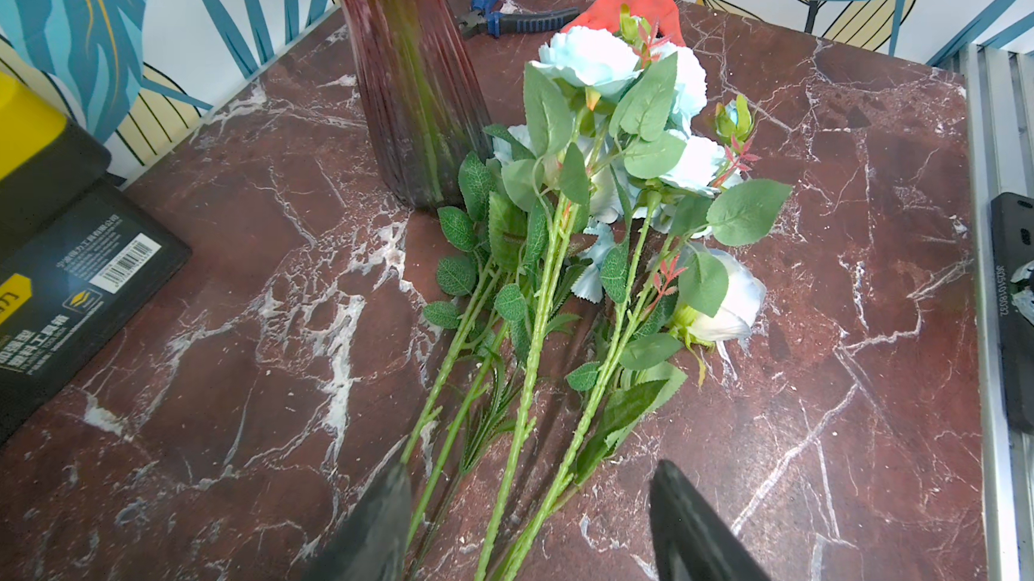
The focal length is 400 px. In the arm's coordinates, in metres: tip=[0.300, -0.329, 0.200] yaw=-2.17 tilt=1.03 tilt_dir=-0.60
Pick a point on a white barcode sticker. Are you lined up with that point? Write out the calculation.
White barcode sticker: at (142, 246)
Spot straight below the gripper: (531, 504)
Error right in the image ≈ -0.290 m
Error up in the image ≈ 0.157 m
Image right, in the arm's axes = (cos(yaw), sin(yaw)) = (cos(-2.17), sin(-2.17)) = (-0.564, -0.826)
Image up, in the arm's axes = (-sin(yaw), cos(yaw)) = (0.826, -0.564)
Move = error right × image right + error up × image up = -0.290 × (-0.564, -0.826) + 0.157 × (0.826, -0.564) = (0.293, 0.151) m
Goal = tip + move = (0.300, -0.329) + (0.293, 0.151) = (0.593, -0.178) m
Length of the move = √(0.293² + 0.151²) = 0.330 m
Lined up (within 0.02 m)? 0.330 ≥ 0.02, so no
